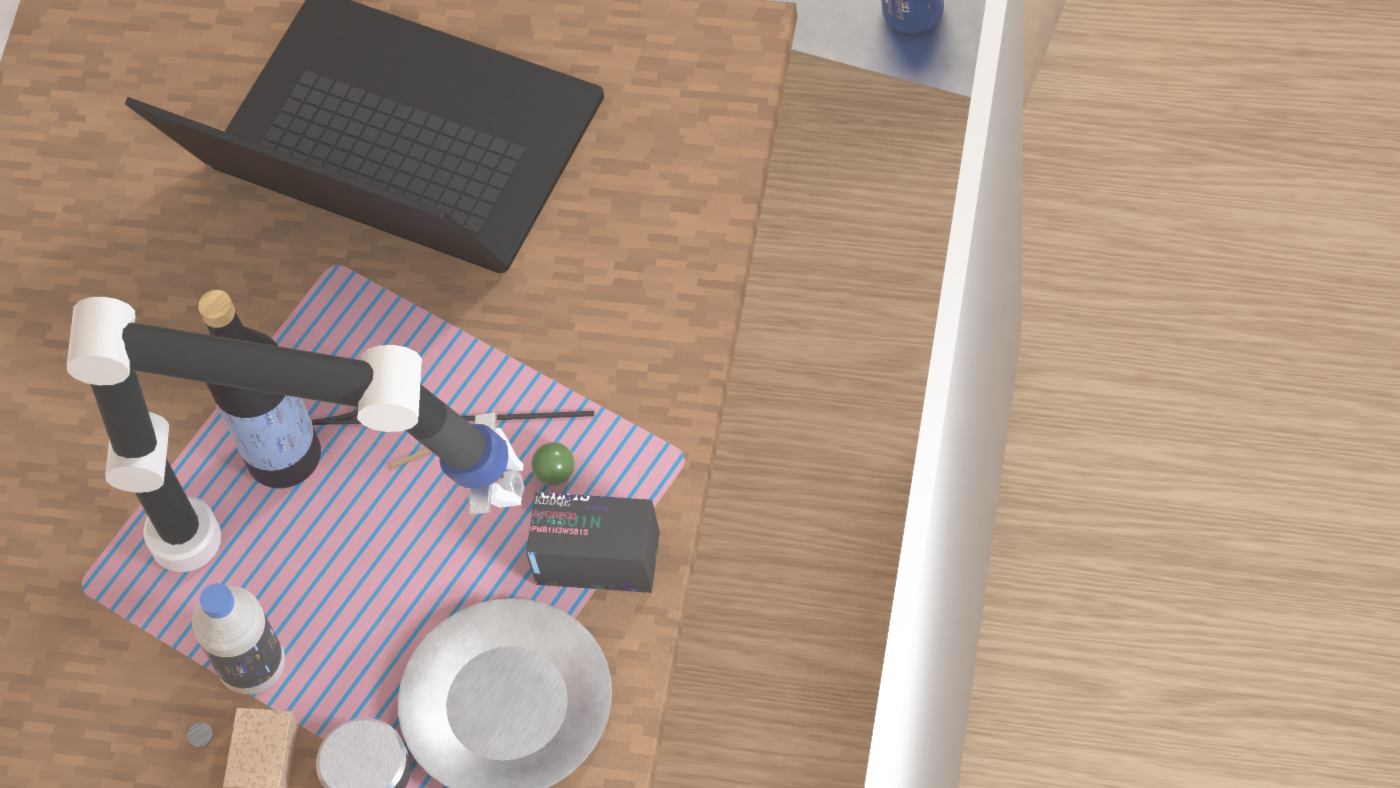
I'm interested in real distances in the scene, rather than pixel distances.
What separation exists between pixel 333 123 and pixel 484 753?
2.403ft

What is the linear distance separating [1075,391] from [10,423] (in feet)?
4.42

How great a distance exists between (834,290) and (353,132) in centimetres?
86.7

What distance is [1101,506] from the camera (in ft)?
12.17

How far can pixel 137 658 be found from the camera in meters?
2.96

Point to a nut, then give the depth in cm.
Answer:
(512, 483), 289.3 cm

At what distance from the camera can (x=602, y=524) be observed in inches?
114.33

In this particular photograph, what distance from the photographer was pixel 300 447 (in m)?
2.99

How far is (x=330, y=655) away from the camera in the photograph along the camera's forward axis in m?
2.95

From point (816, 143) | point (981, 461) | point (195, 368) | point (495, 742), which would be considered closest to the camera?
point (195, 368)

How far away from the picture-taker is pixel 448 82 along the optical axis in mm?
3235

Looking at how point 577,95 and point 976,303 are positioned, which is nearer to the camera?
point 976,303

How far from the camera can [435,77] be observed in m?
3.24

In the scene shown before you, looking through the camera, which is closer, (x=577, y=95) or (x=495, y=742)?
(x=495, y=742)

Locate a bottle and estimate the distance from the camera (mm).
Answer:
(238, 638), 2840 mm

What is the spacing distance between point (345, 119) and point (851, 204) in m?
0.92

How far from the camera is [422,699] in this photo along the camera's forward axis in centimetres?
290.3

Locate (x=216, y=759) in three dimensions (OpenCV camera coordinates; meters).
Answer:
(-0.458, 0.346, 2.906)

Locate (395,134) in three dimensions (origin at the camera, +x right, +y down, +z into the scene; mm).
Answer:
(-318, -271, 3210)
